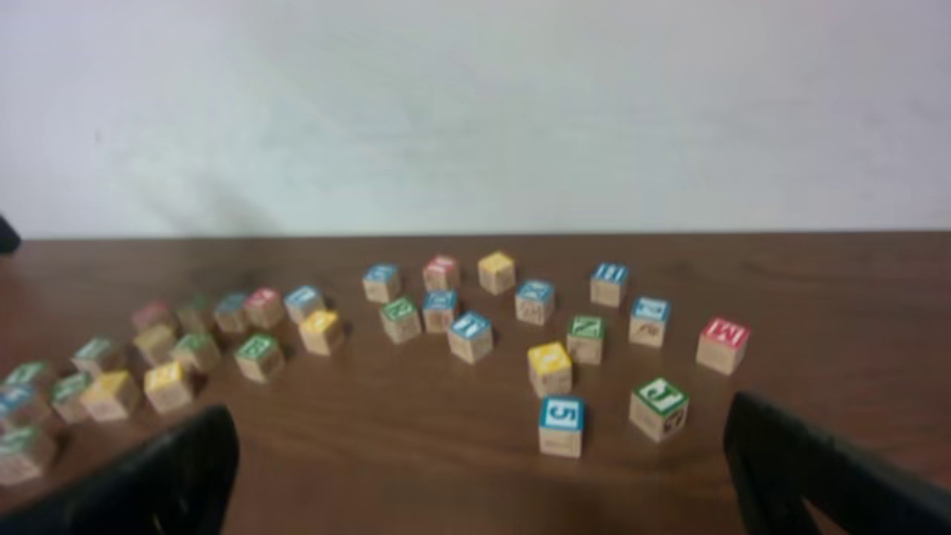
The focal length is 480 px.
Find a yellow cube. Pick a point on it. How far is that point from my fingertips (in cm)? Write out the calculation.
Where the fingertips would meet: at (469, 442), depth ≈ 9.5 cm
Yellow cube: at (550, 363), depth ≈ 40.0 cm
Ahead = object depth - fingertip depth = 40.0 - 9.5 = 30.5 cm
Right of the fingertips ≈ 6.6 cm
Down from the fingertips ≈ 4.7 cm
Total distance = √(ahead² + right² + down²) = √(30.5² + 6.6² + 4.7²) = 31.6 cm
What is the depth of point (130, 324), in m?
0.574
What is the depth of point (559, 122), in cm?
55.2
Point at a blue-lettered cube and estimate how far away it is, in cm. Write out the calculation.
Pixel: (470, 332)
Edges: (455, 354), (488, 320)
Size in the image = √((488 - 455)² + (354 - 320)²) = 47 px
Real size ≈ 4.6 cm
Distance from the camera = focal length · real size / size in the image = 480 · 4.6 / 47 = 47.0 cm
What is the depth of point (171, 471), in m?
0.074
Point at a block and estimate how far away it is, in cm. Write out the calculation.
Pixel: (659, 400)
Edges: (639, 388), (680, 429)
Size in the image = √((680 - 639)² + (429 - 388)²) = 58 px
Real size ≈ 4.4 cm
Distance from the camera = focal length · real size / size in the image = 480 · 4.4 / 58 = 36.4 cm
